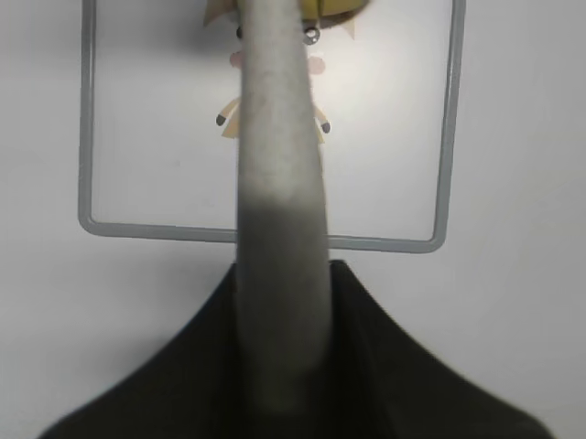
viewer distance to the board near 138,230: 27.7 centimetres.
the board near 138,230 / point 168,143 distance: 5.7 centimetres.
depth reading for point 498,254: 28.6 centimetres.
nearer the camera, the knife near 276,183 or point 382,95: The knife near 276,183.
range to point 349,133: 27.3 centimetres.
